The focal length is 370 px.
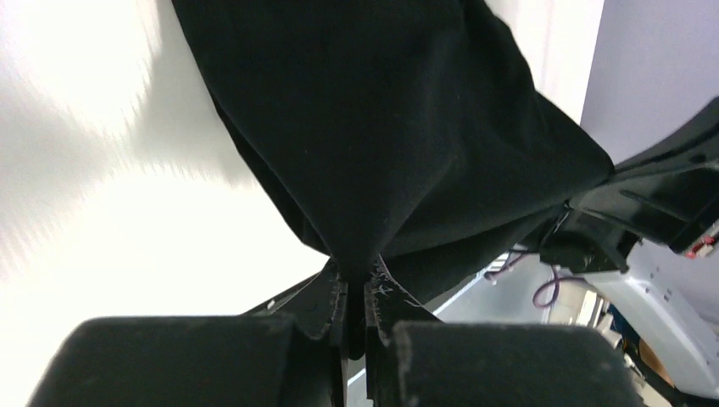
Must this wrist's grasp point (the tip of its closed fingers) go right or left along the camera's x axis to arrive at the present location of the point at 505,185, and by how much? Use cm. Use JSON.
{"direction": "right", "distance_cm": 10.4}

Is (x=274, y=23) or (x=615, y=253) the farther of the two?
(x=615, y=253)

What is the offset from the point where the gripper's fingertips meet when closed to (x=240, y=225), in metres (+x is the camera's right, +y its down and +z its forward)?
(-0.081, -0.006, 0.108)

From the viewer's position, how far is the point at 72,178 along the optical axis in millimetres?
185

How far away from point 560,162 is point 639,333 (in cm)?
29.5

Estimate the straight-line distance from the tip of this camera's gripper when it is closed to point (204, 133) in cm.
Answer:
13.3

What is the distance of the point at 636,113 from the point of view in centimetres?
60.4

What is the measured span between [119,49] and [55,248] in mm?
109

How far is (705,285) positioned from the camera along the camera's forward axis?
1.956 ft

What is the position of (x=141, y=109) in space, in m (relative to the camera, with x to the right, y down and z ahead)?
(-0.118, -0.053, 0.196)

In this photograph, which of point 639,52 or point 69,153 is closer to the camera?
point 69,153

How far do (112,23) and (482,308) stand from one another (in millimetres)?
563

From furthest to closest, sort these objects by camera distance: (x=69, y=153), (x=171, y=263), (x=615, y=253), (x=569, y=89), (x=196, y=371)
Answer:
1. (x=569, y=89)
2. (x=615, y=253)
3. (x=171, y=263)
4. (x=69, y=153)
5. (x=196, y=371)

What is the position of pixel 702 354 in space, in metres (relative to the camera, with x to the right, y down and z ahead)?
(0.390, 0.166, 0.402)

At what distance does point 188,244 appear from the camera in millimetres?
235

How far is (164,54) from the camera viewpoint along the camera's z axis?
19.7 cm

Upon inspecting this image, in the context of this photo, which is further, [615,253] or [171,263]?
[615,253]

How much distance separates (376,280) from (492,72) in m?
0.267

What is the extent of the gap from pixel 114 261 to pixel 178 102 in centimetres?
10.0

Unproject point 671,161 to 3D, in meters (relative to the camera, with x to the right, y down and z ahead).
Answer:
(0.219, -0.032, 0.248)

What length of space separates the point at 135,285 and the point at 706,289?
0.818 metres

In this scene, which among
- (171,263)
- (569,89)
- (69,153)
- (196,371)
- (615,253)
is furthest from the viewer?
(569,89)

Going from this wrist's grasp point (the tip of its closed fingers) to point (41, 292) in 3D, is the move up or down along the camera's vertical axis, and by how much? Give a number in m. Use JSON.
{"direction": "down", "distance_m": 0.027}

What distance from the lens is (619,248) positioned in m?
0.400

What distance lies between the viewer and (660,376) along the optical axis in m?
0.434

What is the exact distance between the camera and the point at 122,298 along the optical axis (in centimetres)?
21.8

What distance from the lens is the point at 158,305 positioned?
234 millimetres
